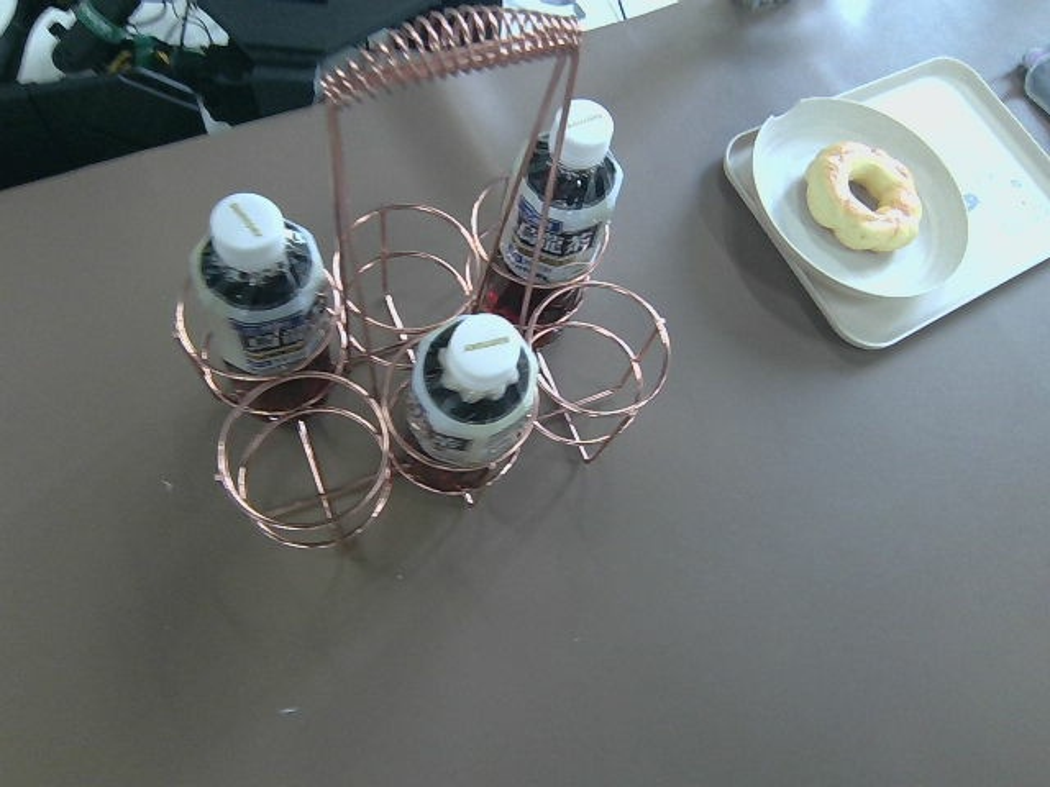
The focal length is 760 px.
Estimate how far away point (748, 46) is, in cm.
70.4
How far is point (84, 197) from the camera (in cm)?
56.9
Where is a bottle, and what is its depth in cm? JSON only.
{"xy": [471, 392], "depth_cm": 39.5}
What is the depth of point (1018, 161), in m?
0.698
